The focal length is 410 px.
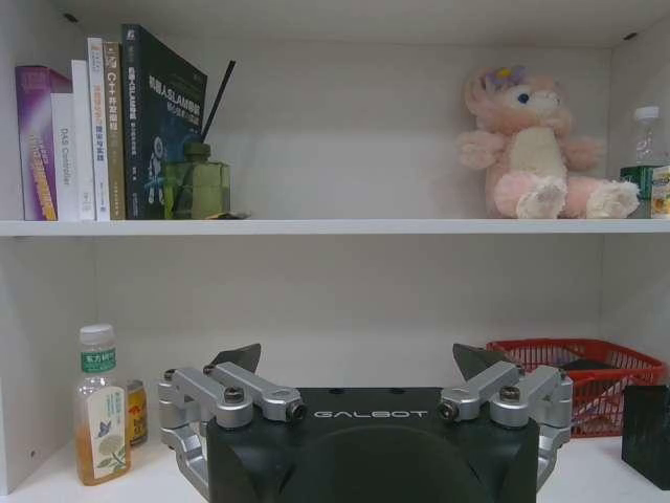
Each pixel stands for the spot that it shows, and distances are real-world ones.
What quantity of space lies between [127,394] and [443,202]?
24.06 inches

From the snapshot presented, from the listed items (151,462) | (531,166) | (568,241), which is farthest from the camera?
(568,241)

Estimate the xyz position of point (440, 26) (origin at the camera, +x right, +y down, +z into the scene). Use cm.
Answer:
(17.3, -38.6, 68.3)

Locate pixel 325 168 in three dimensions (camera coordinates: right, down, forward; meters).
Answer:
(-0.021, -0.165, 0.760)

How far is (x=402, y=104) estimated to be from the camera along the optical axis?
75.9 cm

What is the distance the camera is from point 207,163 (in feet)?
2.030

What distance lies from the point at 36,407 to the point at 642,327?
0.976 meters

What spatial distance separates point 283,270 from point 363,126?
30.6 cm

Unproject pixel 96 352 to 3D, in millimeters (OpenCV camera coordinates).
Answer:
(-317, 126, 543)

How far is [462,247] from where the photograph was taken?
2.589 ft

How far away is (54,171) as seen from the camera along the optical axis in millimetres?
553

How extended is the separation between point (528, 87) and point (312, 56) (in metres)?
0.375

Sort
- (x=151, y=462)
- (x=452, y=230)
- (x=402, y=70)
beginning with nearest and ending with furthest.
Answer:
(x=452, y=230) → (x=151, y=462) → (x=402, y=70)

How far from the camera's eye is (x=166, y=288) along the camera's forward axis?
2.482ft

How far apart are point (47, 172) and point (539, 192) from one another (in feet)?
2.202

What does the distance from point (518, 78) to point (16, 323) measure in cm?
84.4

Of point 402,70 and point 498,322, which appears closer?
point 402,70

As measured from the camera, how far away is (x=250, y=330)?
30.40 inches

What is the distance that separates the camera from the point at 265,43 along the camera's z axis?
731 millimetres

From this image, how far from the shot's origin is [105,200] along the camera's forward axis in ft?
1.816

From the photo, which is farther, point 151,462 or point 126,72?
point 151,462

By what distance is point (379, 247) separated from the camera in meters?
0.778

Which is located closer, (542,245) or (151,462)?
(151,462)
